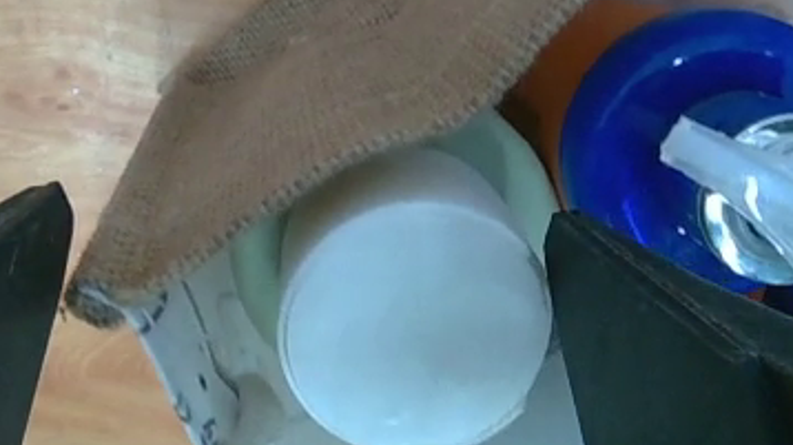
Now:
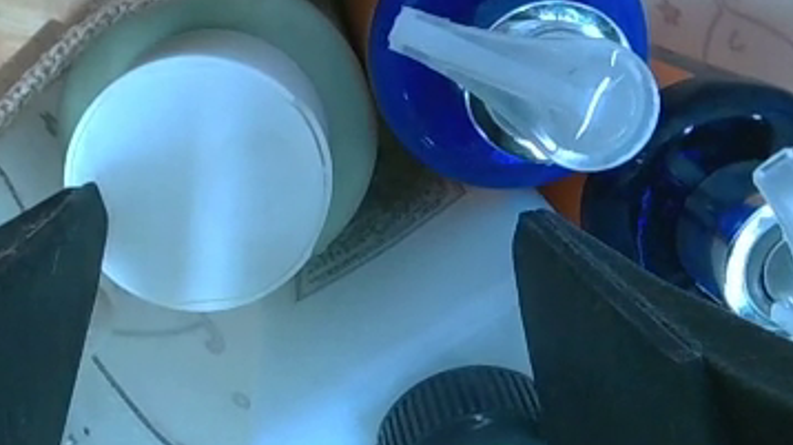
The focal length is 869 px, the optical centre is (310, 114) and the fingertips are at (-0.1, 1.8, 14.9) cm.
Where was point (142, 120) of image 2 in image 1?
[372, 267]
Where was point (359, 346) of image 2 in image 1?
out of view
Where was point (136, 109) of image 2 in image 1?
[366, 254]
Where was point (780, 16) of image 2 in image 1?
out of view
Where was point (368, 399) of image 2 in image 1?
out of view
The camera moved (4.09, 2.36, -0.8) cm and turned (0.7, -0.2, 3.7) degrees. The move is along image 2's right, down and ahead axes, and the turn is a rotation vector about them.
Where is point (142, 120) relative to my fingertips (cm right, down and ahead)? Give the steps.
Match in image 1: (372, 267)
Lens distortion: small
With the camera's turn undone = (372, 267) rotated by (-0.7, 0.2, -3.7) degrees = (385, 274)
Shift in x = 385 - 142 = 243 px
Pixels from centre = 385 - 310 = 75 px
Depth = (focal length · move right - pixels from centre · move ahead) / shift = (869 · 4.09 - 75 · (-0.8)) / 243 = (3554.21 - (-60)) / 243 = 3614.21 / 243 = 14.9 cm
Right of the camera = (x - centre x) · depth / focal length = (142 - 310) · 14.9 / 869 = -2.9 cm
Down from the camera = (y - centre y) · depth / focal length = (120 - 114) · 14.9 / 869 = 0.1 cm
From the fingertips = (right, down, depth) - fingertips = (-2.9, 0.1, 14.9) - (-0.1, 1.8, 14.9) = (-2.8, -1.7, 0.0) cm
Is that point where the fingertips would close? maybe
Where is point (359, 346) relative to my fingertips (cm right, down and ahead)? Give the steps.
Match in image 1: out of view, so can't triangulate
Depth by eye ≈ 15.5 cm
Right of the camera = (x - centre x) · depth / focal length = (359 - 310) · 15.5 / 869 = 0.9 cm
Down from the camera = (y - centre y) · depth / focal length = (346 - 114) · 15.5 / 869 = 4.1 cm
From the fingertips = (right, down, depth) - fingertips = (0.9, 4.1, 15.5) - (-0.1, 1.8, 14.9) = (1.0, 2.3, 0.6) cm
Is that point where the fingertips would close? no
